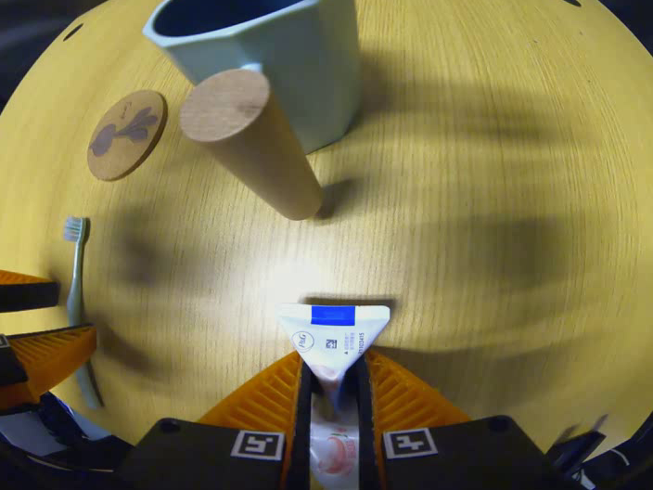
camera-to-pixel (405, 324) distance: 124 millimetres
pixel (91, 288) camera range: 153 millimetres
pixel (189, 234) observed depth: 144 millimetres
viewer distance to pixel (440, 205): 126 millimetres
pixel (156, 341) depth (from camera): 141 millimetres
line length pixel (405, 324) to pixel (438, 165): 84 millimetres
pixel (311, 275) observed depth: 132 millimetres
